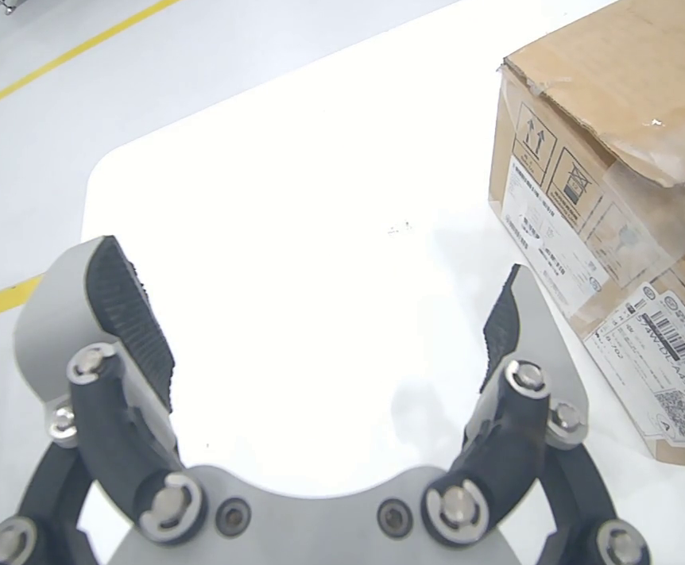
Input: Need the camera-distance difference: the spot at (347, 375) minus the spot at (545, 168). Give it in feet.
Output: 0.4
Input: Need the camera-distance difference: the spot at (94, 24) minus the spot at (101, 124). Give it in feet.
Output: 1.0
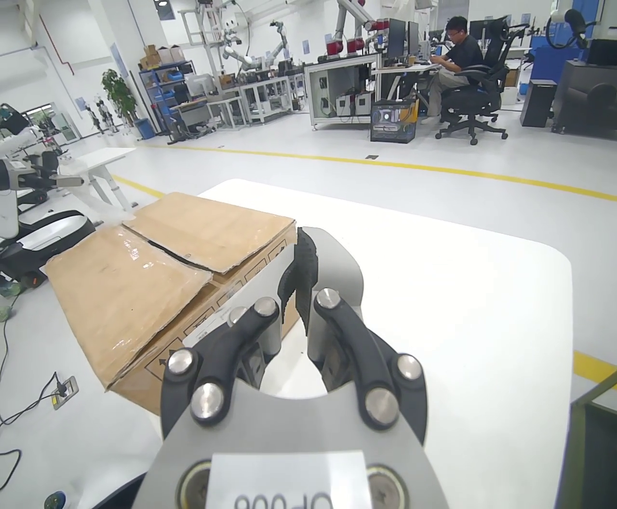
Input: Need the camera-distance difference: the spot at (323, 113) minus the spot at (434, 80). Give it in feet.
Output: 2.6
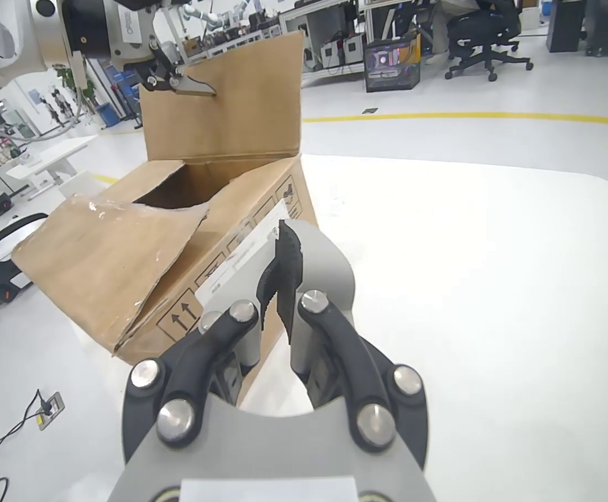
Input: Need the camera-distance difference: the spot at (389, 177) minus the spot at (551, 270). Give it in feet.
Output: 0.6
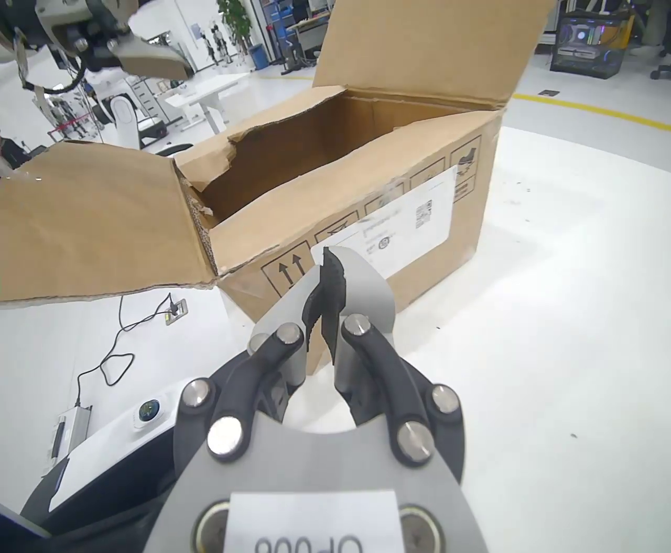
Input: Need the camera-distance difference: the spot at (309, 30) minus the spot at (521, 222). Give it in feet.
Output: 12.7
